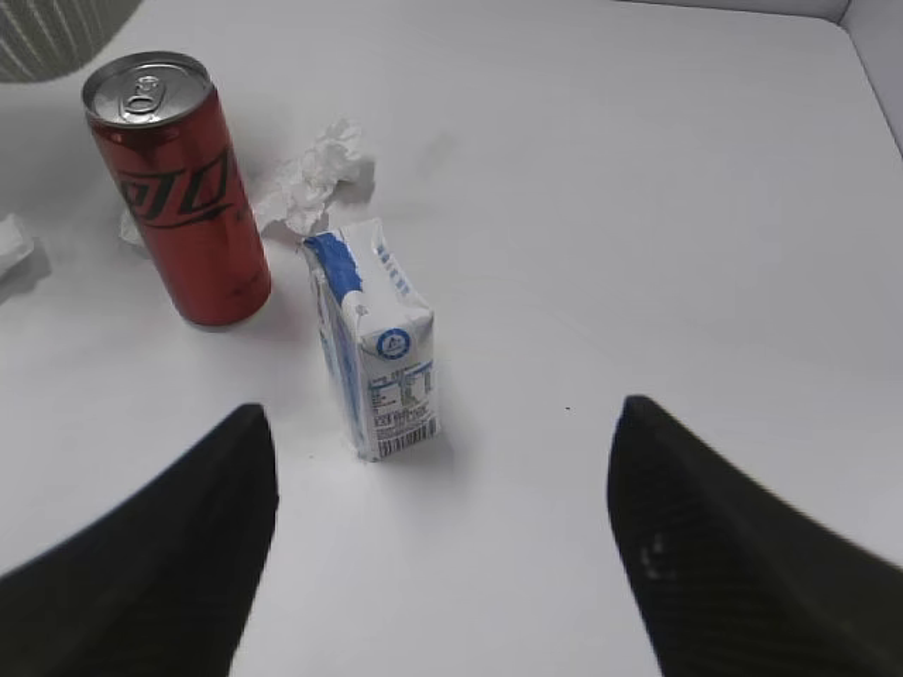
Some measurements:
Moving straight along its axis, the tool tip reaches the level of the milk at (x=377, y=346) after 0.15 m.
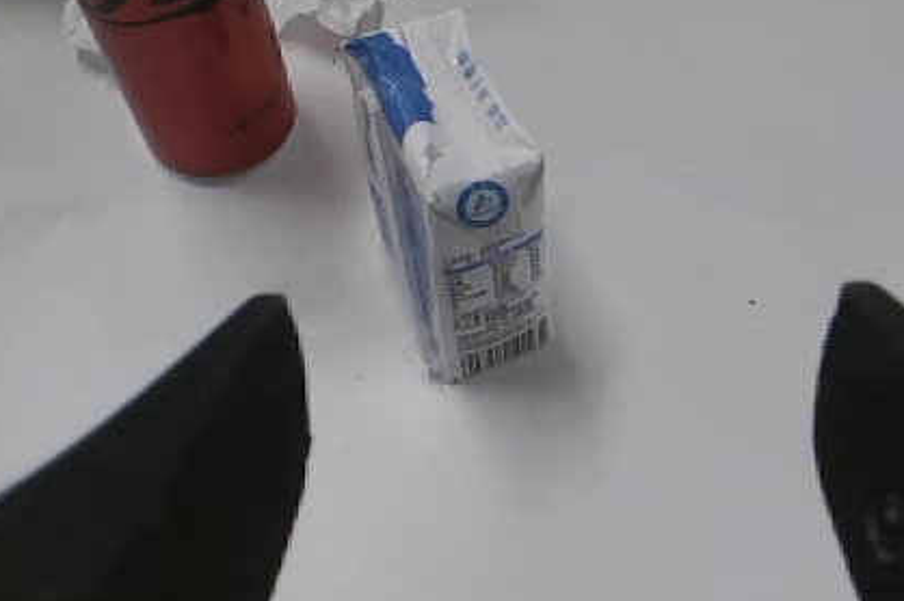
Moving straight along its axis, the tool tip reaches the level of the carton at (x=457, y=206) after 0.15 m.
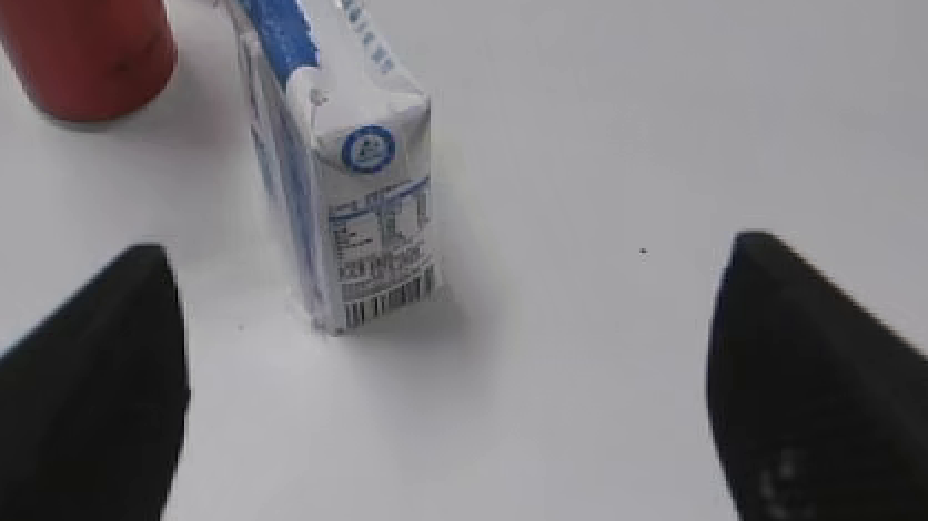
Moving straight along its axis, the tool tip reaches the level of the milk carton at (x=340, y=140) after 0.15 m.
